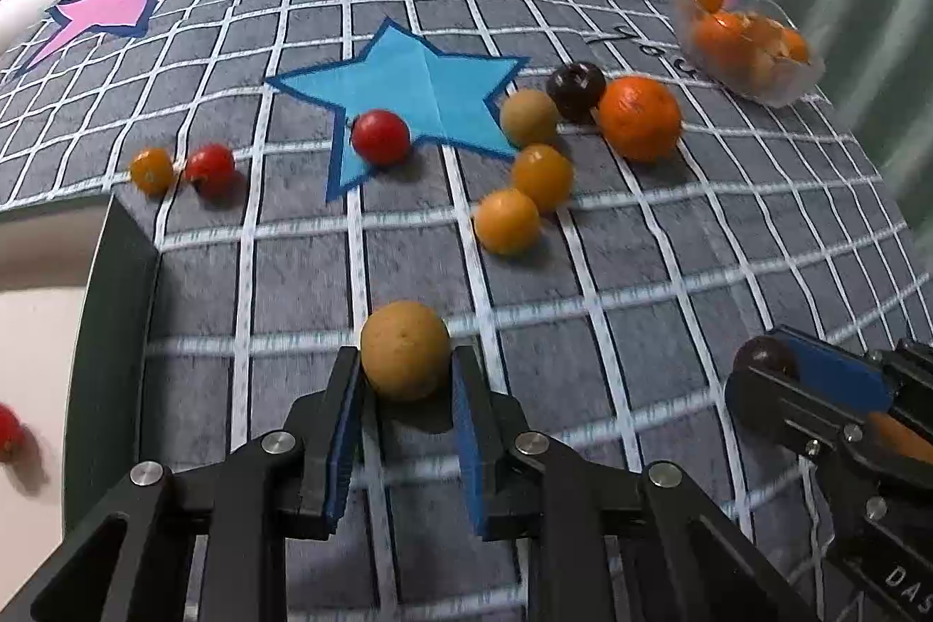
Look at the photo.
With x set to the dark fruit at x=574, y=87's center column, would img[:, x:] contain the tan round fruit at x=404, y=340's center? no
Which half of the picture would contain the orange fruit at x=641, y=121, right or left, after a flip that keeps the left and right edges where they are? right
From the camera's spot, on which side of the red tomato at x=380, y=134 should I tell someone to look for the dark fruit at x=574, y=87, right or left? right
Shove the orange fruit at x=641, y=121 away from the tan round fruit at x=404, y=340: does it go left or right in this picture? right
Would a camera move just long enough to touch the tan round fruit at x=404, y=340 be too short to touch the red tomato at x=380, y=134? yes
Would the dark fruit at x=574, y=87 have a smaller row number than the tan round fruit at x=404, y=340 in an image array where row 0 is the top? yes
